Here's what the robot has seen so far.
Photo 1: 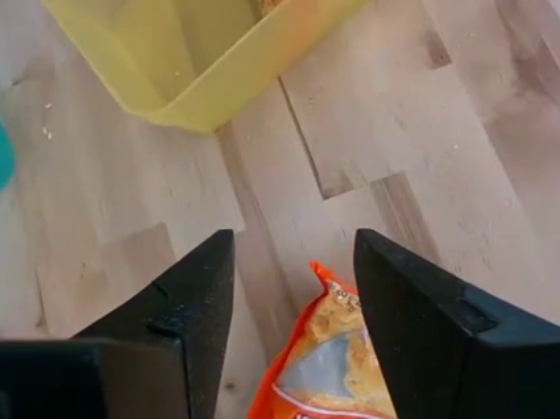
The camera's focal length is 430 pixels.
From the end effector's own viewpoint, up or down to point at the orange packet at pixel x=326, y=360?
down
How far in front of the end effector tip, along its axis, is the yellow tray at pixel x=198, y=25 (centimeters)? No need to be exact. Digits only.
18
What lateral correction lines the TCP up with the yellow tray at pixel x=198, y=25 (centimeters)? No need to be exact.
left 5
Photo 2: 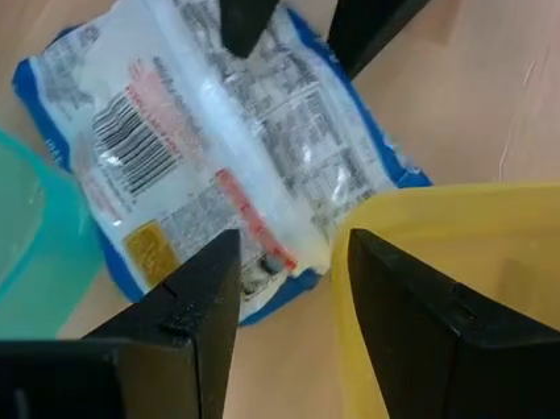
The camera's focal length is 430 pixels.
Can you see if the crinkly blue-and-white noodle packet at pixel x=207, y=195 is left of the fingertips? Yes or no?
yes
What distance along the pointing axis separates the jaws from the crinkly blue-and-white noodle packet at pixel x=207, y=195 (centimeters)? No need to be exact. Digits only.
3
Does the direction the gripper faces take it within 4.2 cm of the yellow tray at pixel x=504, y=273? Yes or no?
no
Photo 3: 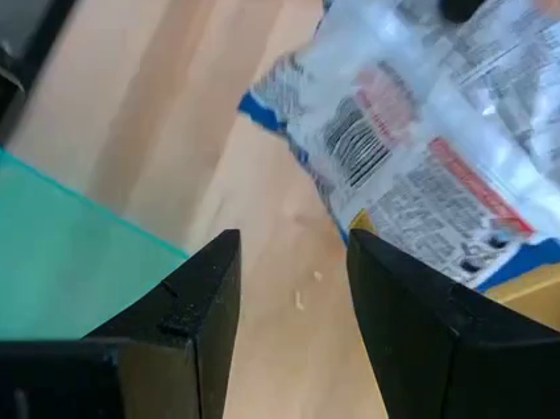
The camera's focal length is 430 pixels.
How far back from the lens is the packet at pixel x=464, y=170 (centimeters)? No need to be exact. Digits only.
11
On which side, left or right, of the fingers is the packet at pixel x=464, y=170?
right
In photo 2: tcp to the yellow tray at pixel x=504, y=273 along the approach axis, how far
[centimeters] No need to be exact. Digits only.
4
